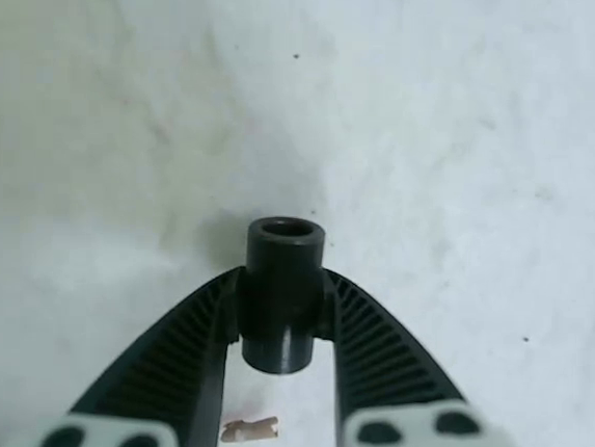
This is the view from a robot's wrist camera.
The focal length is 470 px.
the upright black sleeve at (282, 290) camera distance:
11.0 centimetres
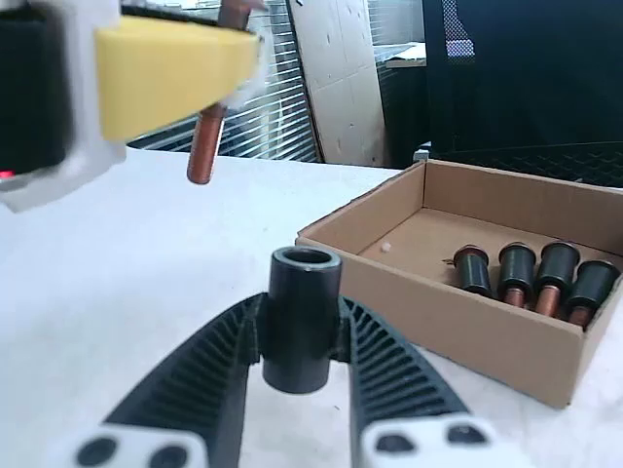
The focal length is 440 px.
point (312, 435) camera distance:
21.2 centimetres
